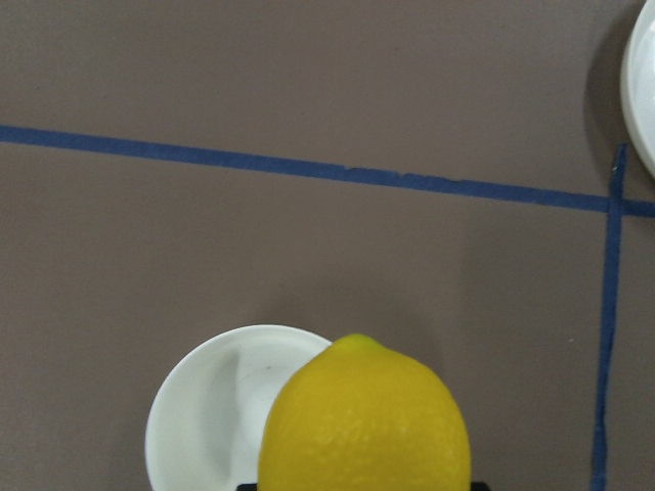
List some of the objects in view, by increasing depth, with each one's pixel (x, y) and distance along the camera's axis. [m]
white plate: [205, 429]; 0.261 m
white plate: [638, 69]; 0.284 m

